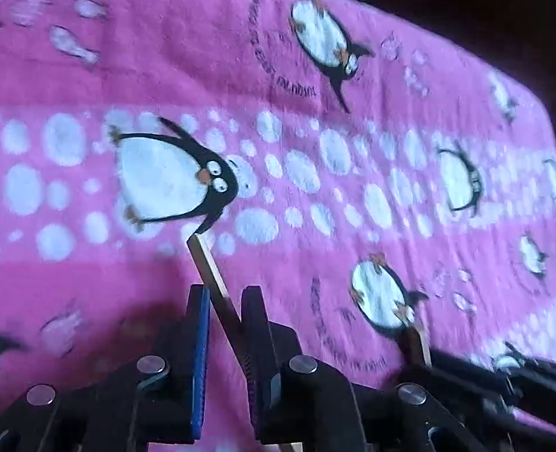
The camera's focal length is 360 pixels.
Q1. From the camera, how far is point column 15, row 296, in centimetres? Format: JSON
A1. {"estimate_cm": 10.1}

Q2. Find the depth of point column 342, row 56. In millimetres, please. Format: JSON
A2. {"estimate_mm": 175}

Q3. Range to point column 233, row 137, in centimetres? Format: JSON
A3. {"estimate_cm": 16.0}

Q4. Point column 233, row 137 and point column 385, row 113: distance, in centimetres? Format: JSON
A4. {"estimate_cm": 9.4}

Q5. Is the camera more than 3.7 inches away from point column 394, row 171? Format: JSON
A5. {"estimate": true}

